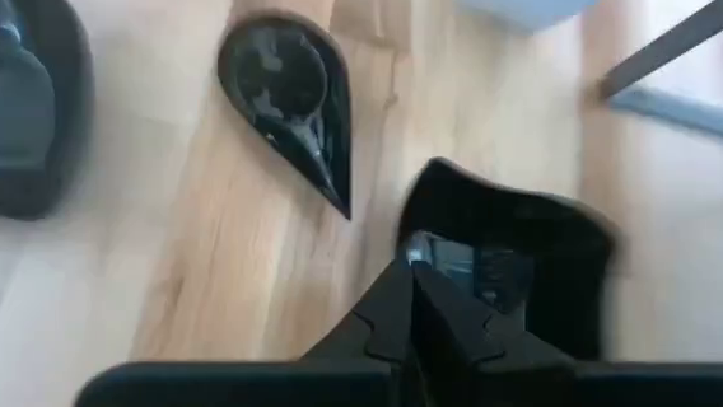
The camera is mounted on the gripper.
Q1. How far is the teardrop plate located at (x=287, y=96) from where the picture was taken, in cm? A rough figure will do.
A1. Its depth is about 17 cm.

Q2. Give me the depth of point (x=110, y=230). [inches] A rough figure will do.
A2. It's roughly 6 in from the lens.

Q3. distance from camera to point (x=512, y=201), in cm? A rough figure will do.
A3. Roughly 17 cm.

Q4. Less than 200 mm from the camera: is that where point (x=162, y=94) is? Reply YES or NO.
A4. YES

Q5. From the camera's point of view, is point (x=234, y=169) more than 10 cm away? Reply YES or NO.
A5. YES

